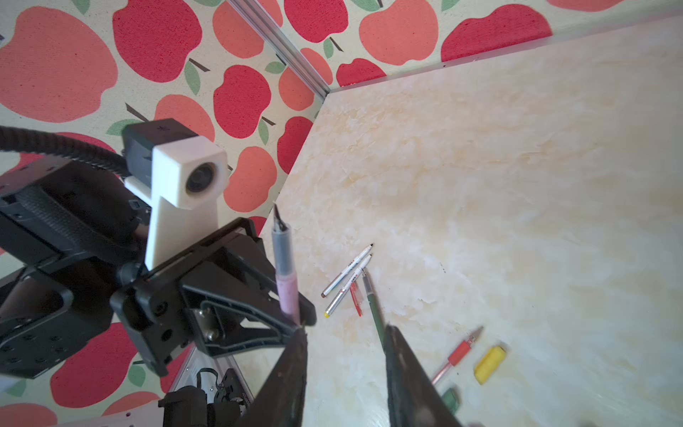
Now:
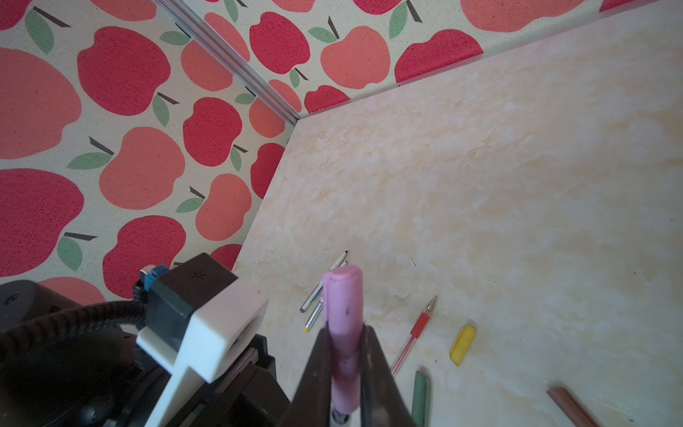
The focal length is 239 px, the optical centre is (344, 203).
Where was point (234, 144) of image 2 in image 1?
[262, 116]
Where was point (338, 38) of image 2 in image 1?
[382, 7]
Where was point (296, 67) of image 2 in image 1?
[331, 36]
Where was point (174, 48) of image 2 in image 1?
[206, 10]
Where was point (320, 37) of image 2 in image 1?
[361, 5]
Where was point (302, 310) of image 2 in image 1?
[323, 295]
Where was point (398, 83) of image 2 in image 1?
[443, 63]
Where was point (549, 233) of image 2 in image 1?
[607, 265]
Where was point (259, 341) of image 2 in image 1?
moved
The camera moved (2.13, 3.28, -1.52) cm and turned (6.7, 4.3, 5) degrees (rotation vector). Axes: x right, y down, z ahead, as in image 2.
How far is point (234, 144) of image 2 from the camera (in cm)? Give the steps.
Same point in image 1: (262, 116)
Lens distortion: small
Corrected for the turn = (262, 116) rotated by (-6.7, -4.3, -5) degrees = (238, 153)
Disparity in y = 153 − 144 = 9 px, too small to triangulate
Depth ≈ 71.4 cm
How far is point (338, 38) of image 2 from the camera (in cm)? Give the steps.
Same point in image 1: (382, 7)
Lens distortion: small, but non-square pixels can throw off triangulation
Depth ≈ 54.0 cm
